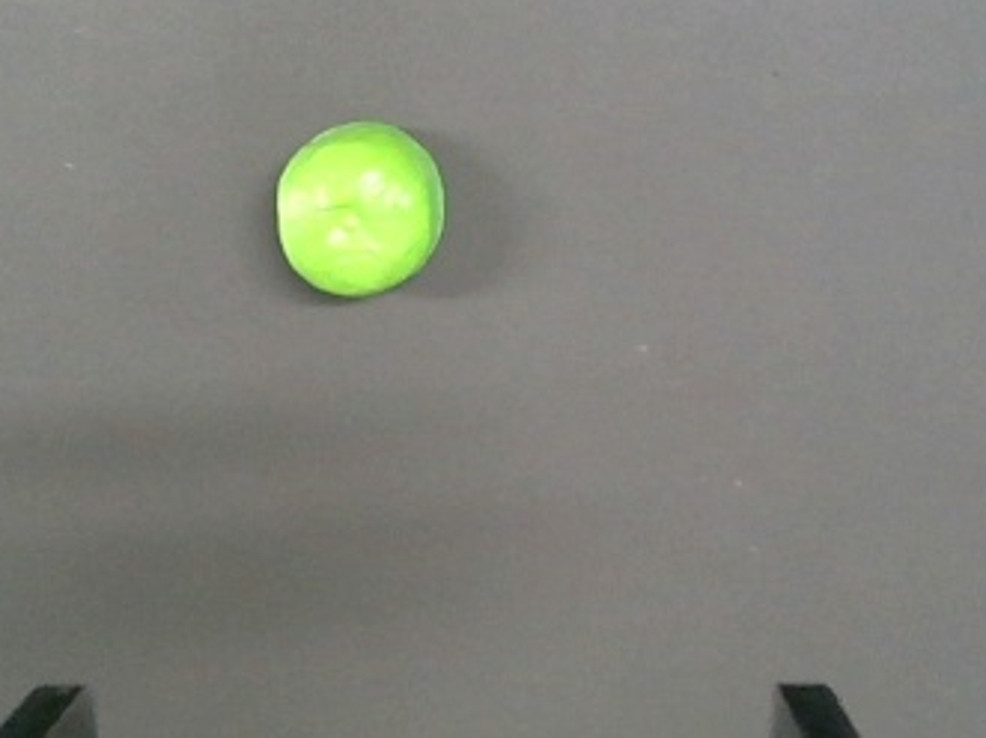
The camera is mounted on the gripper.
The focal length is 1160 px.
1. How wide is the apple from the gripper's point of view? Report lengths in centimeters. Leave out the unit.
7.4
